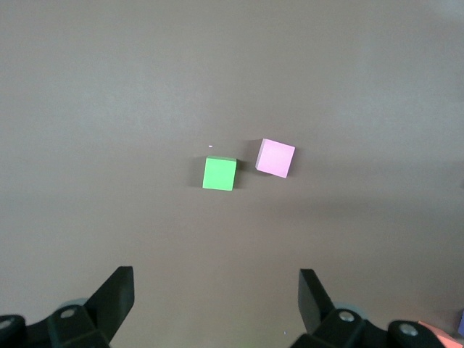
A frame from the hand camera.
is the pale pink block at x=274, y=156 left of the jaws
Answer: No
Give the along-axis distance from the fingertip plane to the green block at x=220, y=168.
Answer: ~39 cm
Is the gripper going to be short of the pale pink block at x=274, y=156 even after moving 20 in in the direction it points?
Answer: No
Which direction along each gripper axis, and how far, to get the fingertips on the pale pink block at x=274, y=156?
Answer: Right 9 cm, up 7 cm, forward 39 cm
